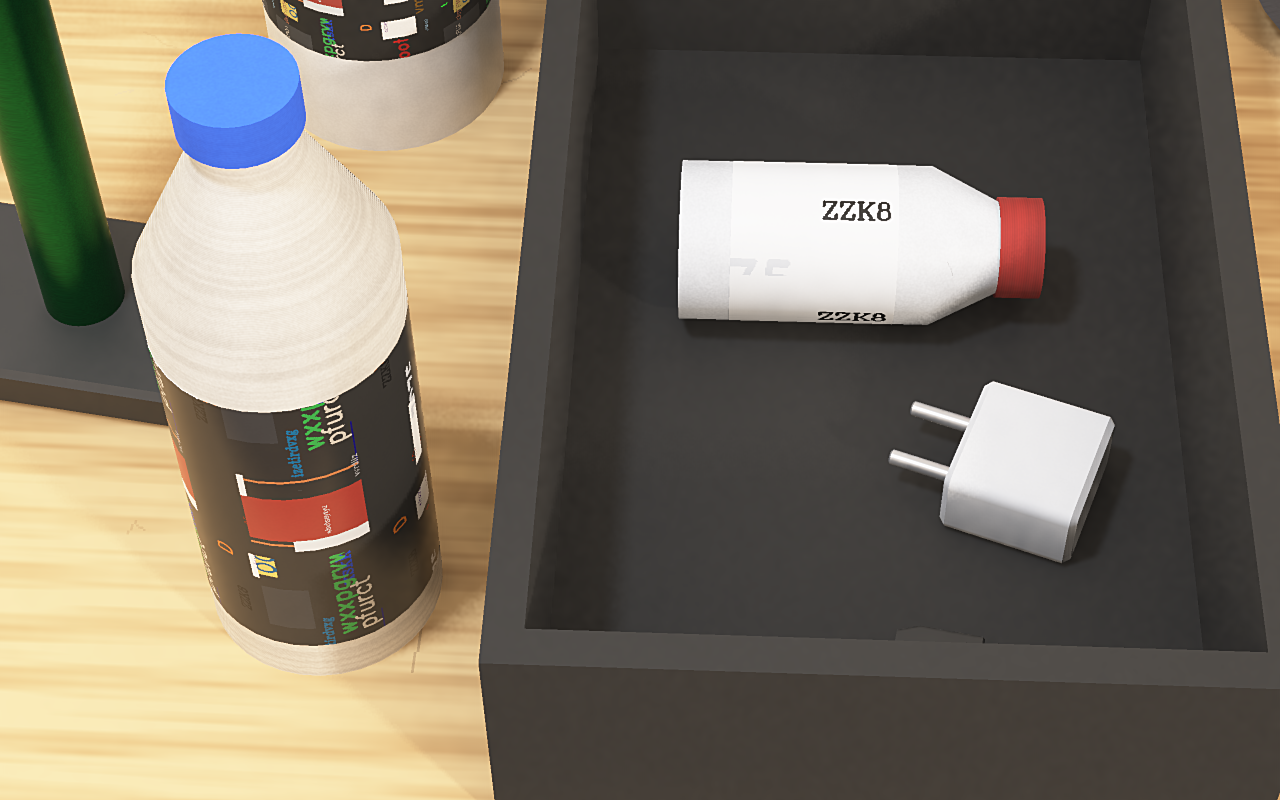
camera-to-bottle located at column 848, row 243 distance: 73.8 centimetres
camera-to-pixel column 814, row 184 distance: 74.5 centimetres
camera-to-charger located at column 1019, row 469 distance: 70.9 centimetres
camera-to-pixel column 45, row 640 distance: 70.9 centimetres
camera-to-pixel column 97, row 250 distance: 74.3 centimetres
